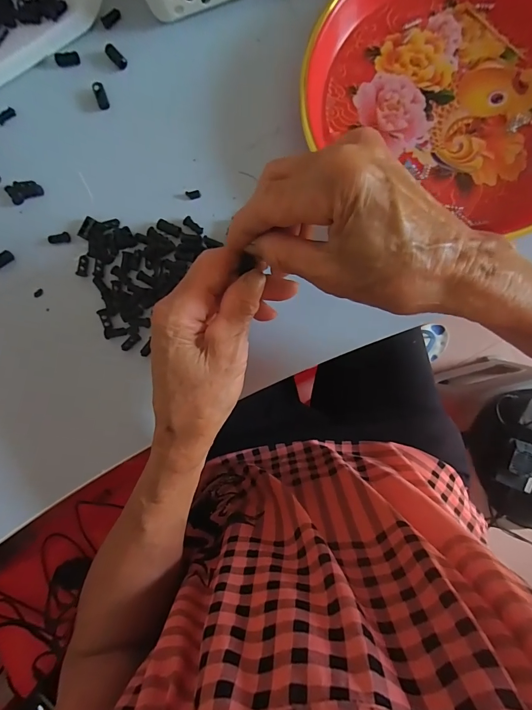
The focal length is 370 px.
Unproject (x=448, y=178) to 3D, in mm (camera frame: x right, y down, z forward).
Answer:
(138, -133, 277)

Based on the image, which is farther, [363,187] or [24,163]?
[24,163]

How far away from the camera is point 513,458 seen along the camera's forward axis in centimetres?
60.5

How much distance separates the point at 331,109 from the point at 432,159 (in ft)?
0.281

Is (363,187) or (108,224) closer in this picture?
(363,187)

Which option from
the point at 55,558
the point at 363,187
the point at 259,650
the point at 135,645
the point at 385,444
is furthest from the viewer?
the point at 55,558

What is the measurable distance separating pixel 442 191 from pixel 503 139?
5.7 centimetres

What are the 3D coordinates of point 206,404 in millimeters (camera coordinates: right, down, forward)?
(-33, 27, 205)

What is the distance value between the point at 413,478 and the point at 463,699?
0.222 m

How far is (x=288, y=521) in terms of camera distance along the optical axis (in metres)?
0.297

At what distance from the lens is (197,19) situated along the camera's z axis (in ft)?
0.969

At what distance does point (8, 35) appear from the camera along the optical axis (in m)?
0.293

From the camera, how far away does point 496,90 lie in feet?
0.898

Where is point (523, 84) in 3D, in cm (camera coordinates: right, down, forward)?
(19.2, -20.1, 27.3)

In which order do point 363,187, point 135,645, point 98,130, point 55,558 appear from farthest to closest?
point 55,558 → point 98,130 → point 135,645 → point 363,187

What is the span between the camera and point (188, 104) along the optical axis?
0.297 m

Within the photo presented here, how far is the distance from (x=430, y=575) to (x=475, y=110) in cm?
32.5

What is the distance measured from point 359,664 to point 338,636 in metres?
0.020

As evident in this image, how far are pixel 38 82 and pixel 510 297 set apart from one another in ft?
1.249

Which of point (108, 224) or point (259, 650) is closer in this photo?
point (259, 650)

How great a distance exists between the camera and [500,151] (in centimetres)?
27.3

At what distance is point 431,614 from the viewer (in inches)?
7.97

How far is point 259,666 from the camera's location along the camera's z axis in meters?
0.186
